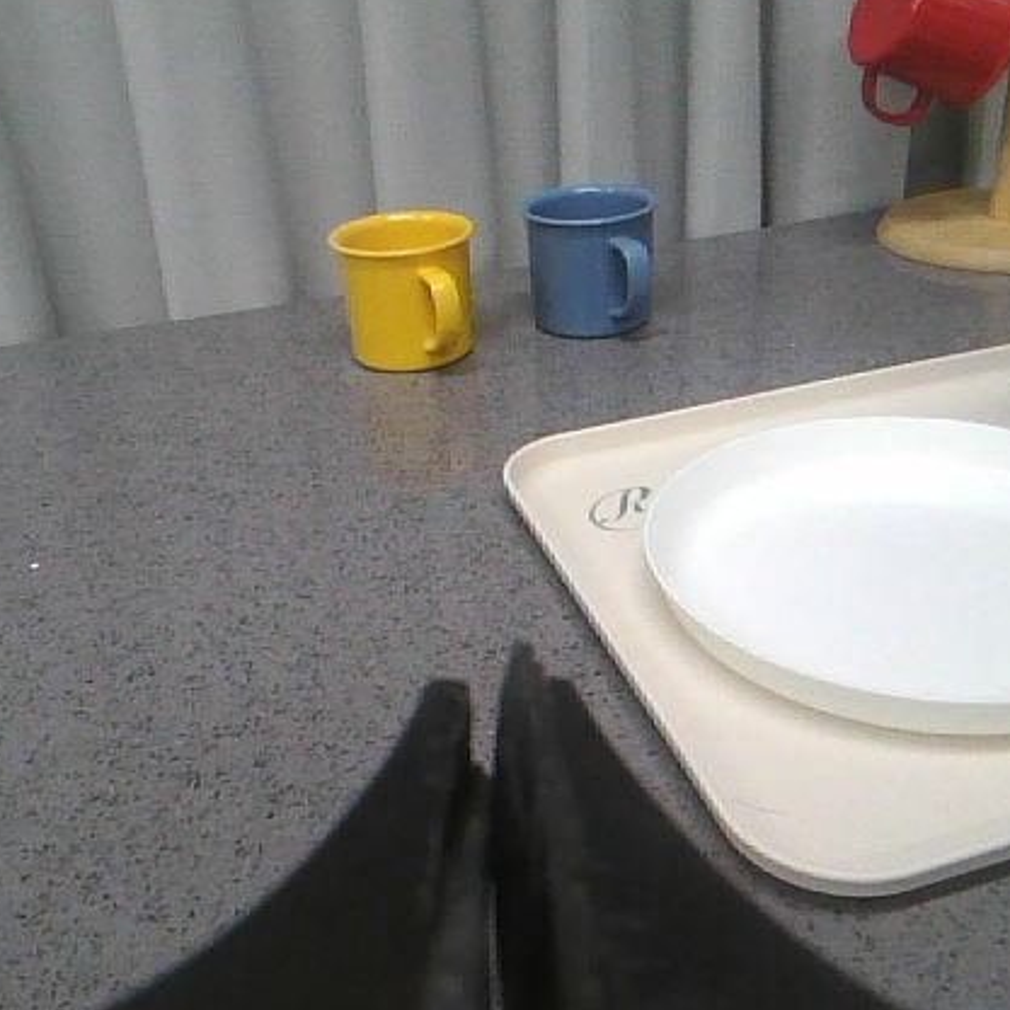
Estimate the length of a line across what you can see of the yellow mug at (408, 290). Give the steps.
Actual span ≈ 6.6 cm
Opposite edges: (347, 290), (471, 290)
Span in the image = 471 − 347 = 124 px
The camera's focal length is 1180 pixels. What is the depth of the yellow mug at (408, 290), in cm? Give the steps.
Distance from the camera = focal length × actual span ÷ span in the image = 1180 × 6.6 ÷ 124 = 62.8 cm
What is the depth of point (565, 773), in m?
0.098
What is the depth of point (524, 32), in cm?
74.3
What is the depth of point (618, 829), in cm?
8.8
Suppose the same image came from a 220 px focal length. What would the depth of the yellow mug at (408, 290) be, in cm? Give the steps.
Distance from the camera = focal length × actual span ÷ span in the image = 220 × 6.6 ÷ 124 = 11.7 cm
